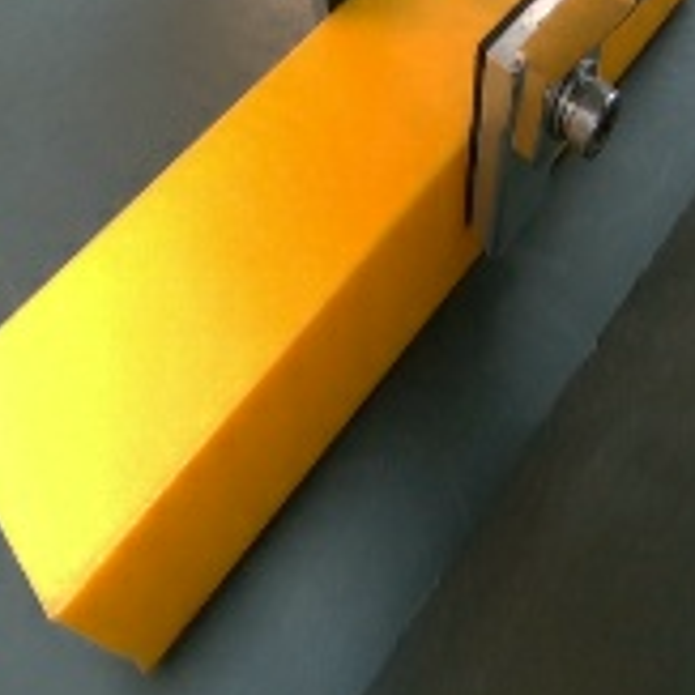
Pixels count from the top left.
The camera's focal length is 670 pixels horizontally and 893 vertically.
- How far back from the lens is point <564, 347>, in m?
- 0.148m
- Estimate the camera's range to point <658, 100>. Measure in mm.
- 171mm
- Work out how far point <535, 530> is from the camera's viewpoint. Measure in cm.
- 11.4cm
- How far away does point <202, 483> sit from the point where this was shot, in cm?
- 10.4cm
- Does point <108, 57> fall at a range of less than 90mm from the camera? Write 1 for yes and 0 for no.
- 0
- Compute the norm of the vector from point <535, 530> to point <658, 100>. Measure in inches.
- 4.2in
